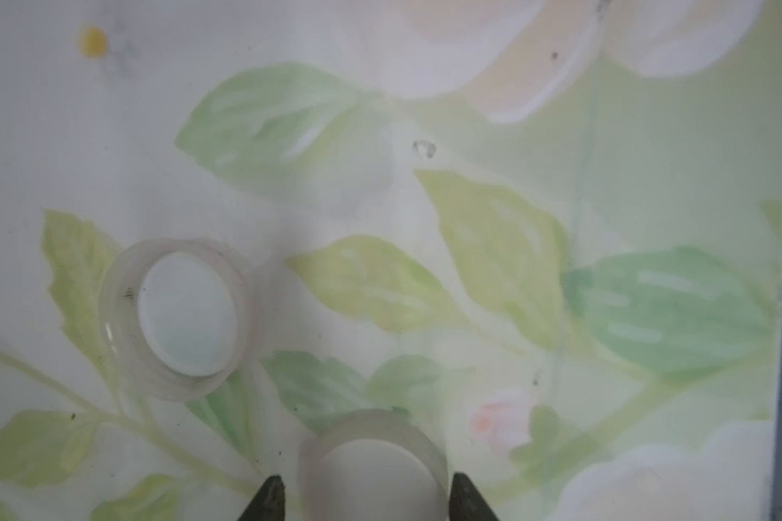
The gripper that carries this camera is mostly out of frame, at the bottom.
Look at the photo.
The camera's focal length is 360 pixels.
From the wrist camera's point of view, how high or low is the cap located at column 378, row 515 relative to the gripper's aim? I'd say 0.3 cm down.
State the lateral offset of the cap located at column 378, row 515 with respect to the gripper tips. Approximately 0.2 cm right.
Camera distance of the cap located at column 378, row 515? I'd estimate 9.5 cm.
